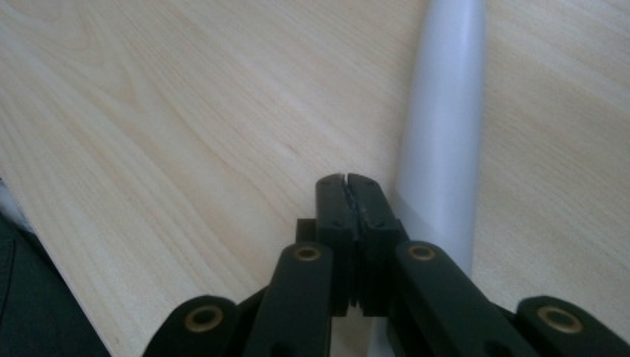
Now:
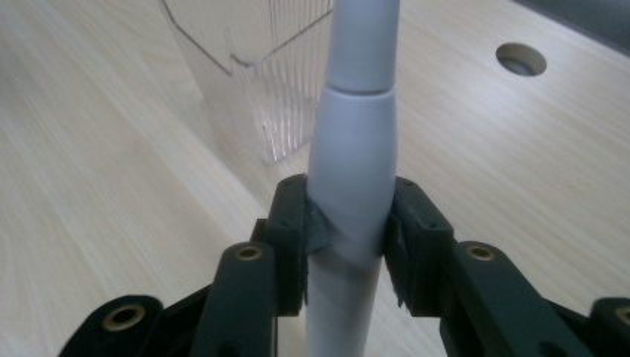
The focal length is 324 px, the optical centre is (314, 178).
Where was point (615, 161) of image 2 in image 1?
out of view
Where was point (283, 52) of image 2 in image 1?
out of view
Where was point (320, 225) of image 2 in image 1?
moved
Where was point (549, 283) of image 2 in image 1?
out of view
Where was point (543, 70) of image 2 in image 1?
out of view
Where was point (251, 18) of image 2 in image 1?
out of view
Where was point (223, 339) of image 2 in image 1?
on the gripper
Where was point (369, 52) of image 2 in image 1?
out of view
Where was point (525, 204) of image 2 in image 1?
out of view
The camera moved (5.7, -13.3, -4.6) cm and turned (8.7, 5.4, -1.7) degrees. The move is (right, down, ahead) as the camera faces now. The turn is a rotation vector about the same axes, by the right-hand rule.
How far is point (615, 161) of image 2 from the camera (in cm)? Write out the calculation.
Match in image 1: out of view, so can't triangulate
Depth by eye: about 26.3 cm
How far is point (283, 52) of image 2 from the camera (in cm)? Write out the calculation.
Match in image 1: out of view, so can't triangulate
Depth by eye: about 17.0 cm
